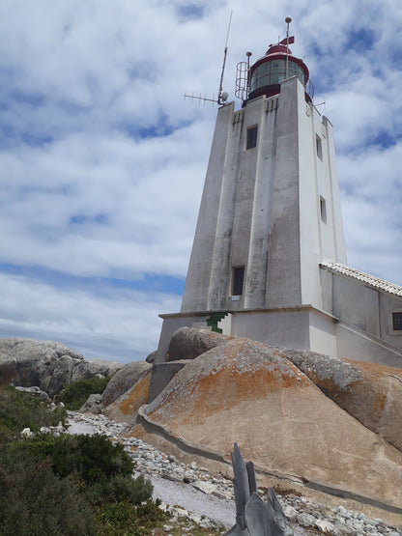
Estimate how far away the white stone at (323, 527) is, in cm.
657.0
